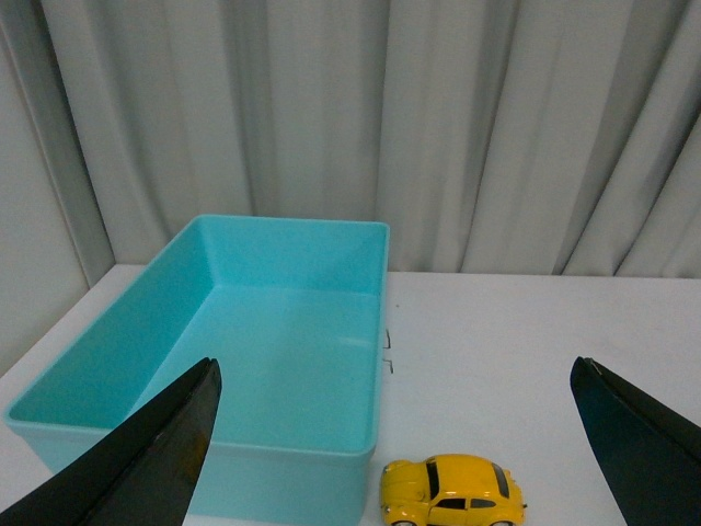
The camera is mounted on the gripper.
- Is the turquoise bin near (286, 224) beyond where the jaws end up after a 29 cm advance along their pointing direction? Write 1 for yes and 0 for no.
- 1
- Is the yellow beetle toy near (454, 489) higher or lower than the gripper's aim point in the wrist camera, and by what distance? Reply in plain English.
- About 21.4 cm down.
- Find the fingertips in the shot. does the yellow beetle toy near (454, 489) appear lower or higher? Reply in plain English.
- In the shot, the yellow beetle toy near (454, 489) appears lower than the fingertips.
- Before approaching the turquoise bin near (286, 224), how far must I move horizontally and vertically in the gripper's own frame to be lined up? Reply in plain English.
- The alignment correction needed for the turquoise bin near (286, 224) in the gripper's frame is 8.5 cm left and 14.6 cm down.
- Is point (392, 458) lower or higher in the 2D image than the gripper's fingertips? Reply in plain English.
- In the 2D image, point (392, 458) appears lower than the gripper's fingertips.
